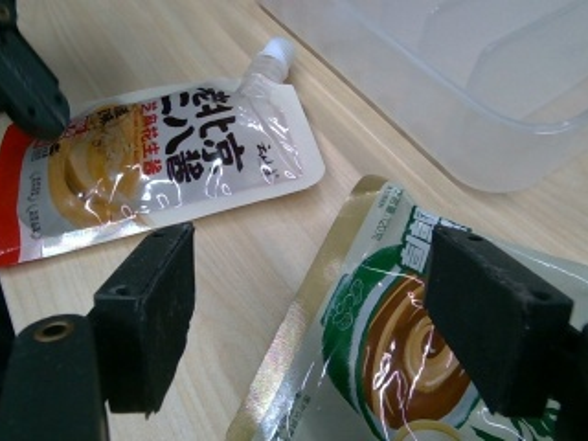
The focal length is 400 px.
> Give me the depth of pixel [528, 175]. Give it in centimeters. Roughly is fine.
16 cm
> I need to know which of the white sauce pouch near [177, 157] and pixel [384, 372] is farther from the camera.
The white sauce pouch near [177, 157]
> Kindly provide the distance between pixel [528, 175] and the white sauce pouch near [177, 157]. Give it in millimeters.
147 mm
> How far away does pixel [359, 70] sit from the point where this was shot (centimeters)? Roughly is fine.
19 cm
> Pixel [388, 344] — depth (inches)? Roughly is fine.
5 in
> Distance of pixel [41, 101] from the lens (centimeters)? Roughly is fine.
15 cm
